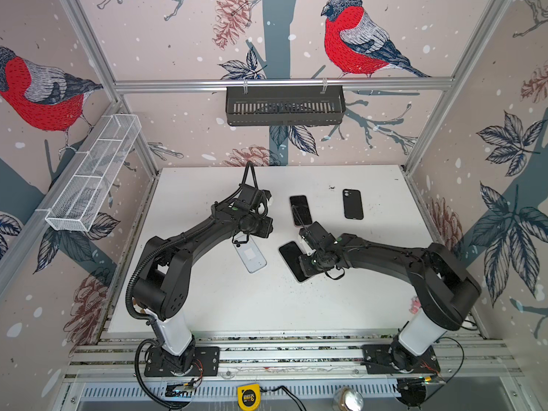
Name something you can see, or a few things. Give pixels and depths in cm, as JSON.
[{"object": "pink phone case", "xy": [301, 215], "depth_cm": 107.8}, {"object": "horizontal aluminium rail", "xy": [309, 83], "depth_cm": 98.6}, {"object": "yellow tape measure", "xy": [246, 393], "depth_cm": 68.3}]
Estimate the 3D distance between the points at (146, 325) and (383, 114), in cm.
105.6
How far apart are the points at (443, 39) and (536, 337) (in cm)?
87.9
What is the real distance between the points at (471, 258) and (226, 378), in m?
0.859
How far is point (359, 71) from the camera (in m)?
0.940
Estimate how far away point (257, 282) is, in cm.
90.5
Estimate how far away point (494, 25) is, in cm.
78.8
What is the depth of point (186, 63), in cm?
91.2
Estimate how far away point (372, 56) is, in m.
0.903
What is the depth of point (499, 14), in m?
0.767
